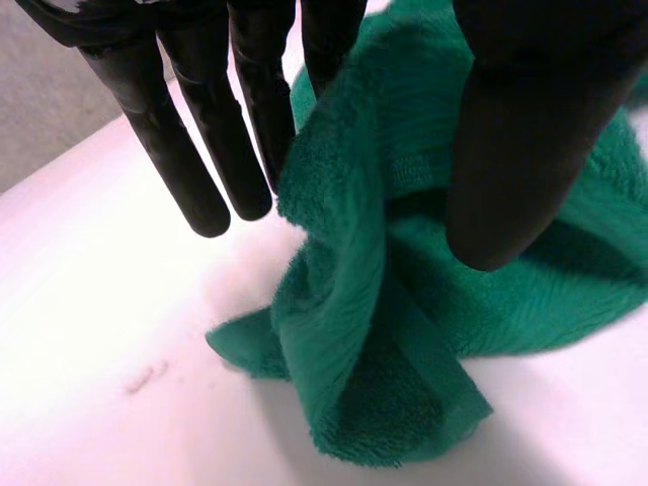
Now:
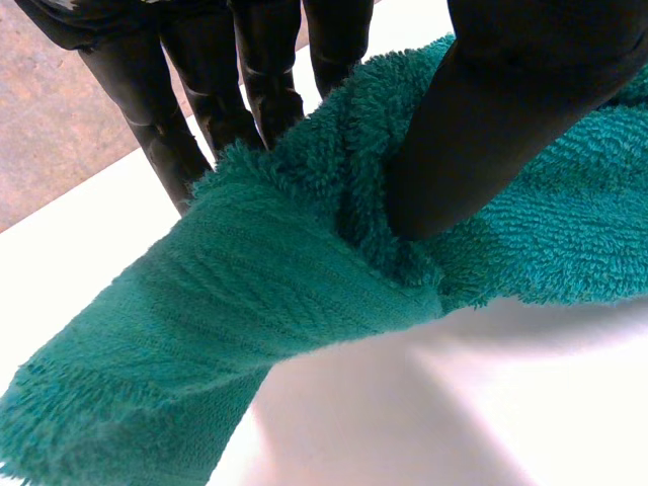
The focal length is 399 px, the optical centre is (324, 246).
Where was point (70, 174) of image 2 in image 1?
[55, 140]
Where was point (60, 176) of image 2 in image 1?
[45, 143]
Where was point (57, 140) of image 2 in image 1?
[39, 105]
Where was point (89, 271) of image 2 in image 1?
[86, 229]
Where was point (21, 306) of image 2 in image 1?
[21, 265]
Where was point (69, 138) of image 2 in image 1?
[51, 103]
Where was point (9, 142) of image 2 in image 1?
out of view
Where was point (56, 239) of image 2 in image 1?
[48, 203]
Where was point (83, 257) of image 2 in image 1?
[79, 217]
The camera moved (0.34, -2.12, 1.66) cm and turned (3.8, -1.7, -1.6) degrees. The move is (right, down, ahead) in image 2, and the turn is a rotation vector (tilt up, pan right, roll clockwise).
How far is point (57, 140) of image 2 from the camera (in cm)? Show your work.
Same point in image 1: (39, 105)
Lens distortion: small
Without the rotation = (39, 105) rotated by (-3.8, 1.7, 1.6) degrees = (66, 129)
Shift in y = 129 − 140 = -11 px
Pixels from centre = 129 − 246 = -117 px
Depth = (focal length × move down − pixels from centre × move ahead) / shift = (399 × (-2.12) − (-117) × 1.66) / (-11) = (-845.88 − (-194.22)) / (-11) = -651.66 / (-11) = 59.2 cm
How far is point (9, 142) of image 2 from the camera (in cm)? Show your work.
Same point in image 1: out of view, so can't triangulate
Estimated depth ≈ 57.5 cm
